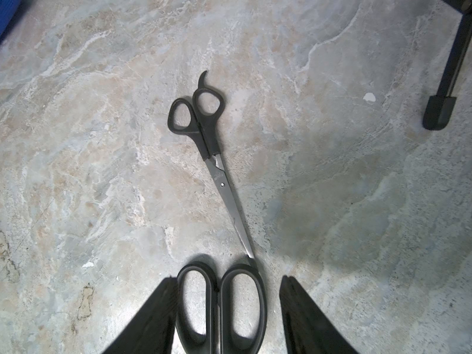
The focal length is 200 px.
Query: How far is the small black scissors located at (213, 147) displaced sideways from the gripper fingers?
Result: To line the gripper up with the small black scissors located at (213, 147), it needs to move 1.1 cm left.
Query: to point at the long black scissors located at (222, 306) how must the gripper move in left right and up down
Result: For a straight-on approach to the long black scissors located at (222, 306), shift the end effector 0.3 cm left and 5.9 cm down.
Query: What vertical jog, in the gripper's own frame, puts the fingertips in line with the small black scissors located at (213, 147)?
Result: Aligning the fingers with the small black scissors located at (213, 147), as seen in the wrist camera, takes a vertical move of 3.2 cm up.
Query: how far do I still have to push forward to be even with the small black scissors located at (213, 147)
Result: Measured along the approach axis, the fingertips are short of the small black scissors located at (213, 147) by 9.9 cm.
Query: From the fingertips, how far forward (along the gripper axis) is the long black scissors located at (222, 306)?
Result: The along-axis distance from the fingertips to the long black scissors located at (222, 306) works out to 2.9 cm.
